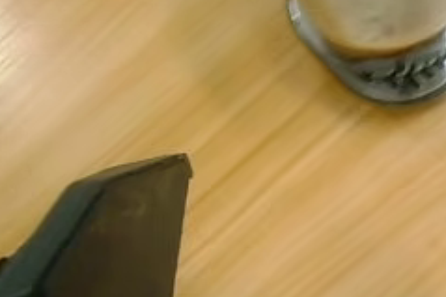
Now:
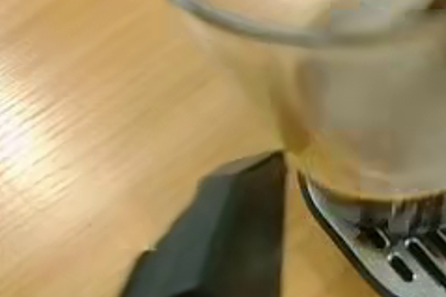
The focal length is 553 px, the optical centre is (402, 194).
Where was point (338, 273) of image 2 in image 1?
[323, 82]
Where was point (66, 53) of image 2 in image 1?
out of view
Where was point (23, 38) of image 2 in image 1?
out of view
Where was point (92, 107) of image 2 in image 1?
out of view
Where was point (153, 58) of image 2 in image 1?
out of view
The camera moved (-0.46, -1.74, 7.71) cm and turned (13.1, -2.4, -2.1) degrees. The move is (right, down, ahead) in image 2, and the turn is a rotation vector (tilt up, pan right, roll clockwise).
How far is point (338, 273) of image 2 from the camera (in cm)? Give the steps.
In image 1: (323, 82)
Lens distortion: small
Without the rotation = (323, 82) rotated by (-13.1, 2.4, 2.1) degrees = (350, 208)
Disparity in y = 208 - 273 = -65 px
Pixels from centre = 208 - 194 = 14 px
Depth = (focal length * move down - pixels from centre * move ahead) / disparity = (553 * (-1.74) - 14 * 7.71) / (-65) = (-962.22 - 107.94) / (-65) = -1070.16 / (-65) = 16.5 cm
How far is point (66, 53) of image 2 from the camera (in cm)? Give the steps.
In image 1: out of view, so can't triangulate
Depth by eye: about 20.7 cm
